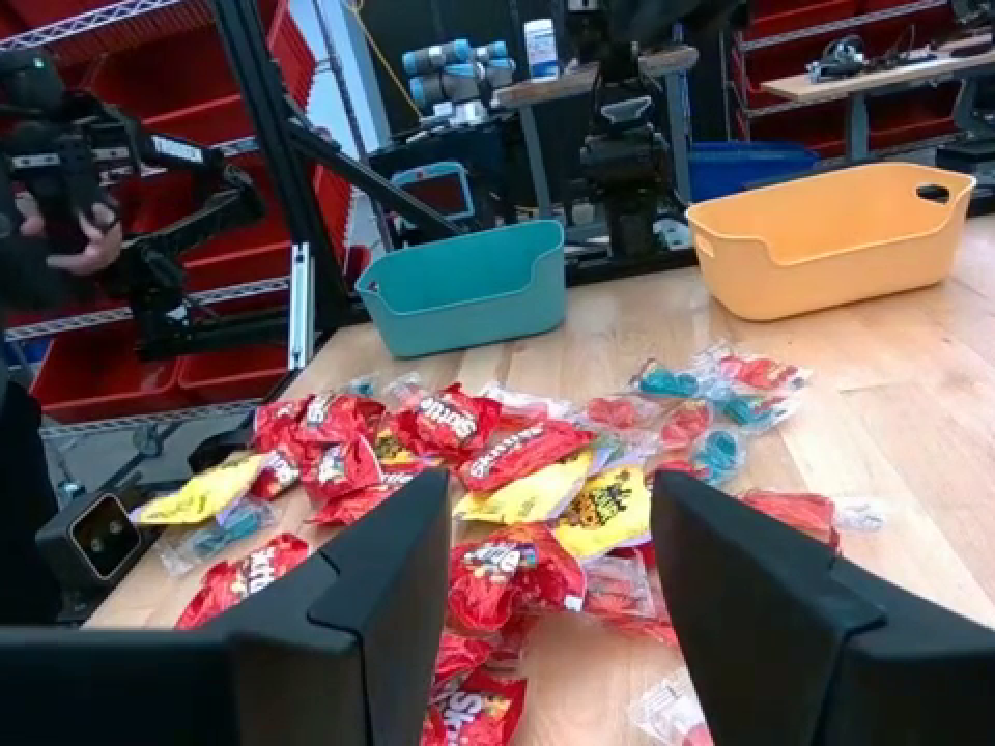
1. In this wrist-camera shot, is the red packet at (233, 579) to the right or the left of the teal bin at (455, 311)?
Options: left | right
left
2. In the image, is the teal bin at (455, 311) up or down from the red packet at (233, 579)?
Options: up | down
up
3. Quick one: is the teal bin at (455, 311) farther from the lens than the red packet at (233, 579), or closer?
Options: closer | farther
farther
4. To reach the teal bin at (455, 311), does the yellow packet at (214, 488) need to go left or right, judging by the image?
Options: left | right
right
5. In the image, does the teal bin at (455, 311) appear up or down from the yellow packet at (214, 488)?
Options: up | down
up
